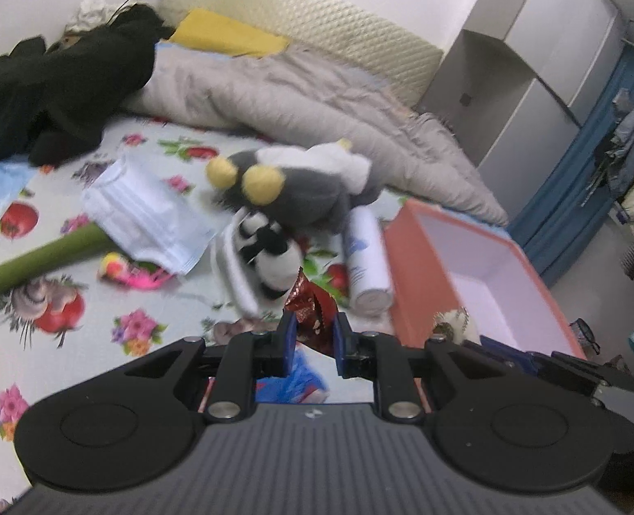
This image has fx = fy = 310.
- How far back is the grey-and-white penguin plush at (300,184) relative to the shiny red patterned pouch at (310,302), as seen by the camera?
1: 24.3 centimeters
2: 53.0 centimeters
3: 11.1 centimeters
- 1: 24.3 centimeters
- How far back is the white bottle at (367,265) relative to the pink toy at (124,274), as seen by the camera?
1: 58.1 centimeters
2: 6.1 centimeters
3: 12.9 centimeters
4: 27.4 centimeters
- 3: 12.9 centimeters
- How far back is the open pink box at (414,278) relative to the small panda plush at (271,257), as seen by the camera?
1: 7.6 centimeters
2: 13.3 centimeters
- 1: 7.6 centimeters
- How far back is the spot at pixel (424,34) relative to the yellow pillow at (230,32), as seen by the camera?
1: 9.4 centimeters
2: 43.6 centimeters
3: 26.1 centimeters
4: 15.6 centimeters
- 3: 26.1 centimeters
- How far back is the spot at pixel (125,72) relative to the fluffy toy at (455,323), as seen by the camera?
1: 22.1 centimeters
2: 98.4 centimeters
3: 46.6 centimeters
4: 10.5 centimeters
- 1: 22.1 centimeters
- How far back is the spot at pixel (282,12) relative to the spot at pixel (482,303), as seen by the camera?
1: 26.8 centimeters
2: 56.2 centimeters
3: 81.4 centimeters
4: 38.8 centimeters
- 3: 81.4 centimeters
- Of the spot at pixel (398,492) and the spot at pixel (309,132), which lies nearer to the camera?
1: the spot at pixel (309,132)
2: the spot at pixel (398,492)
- 2: the spot at pixel (398,492)
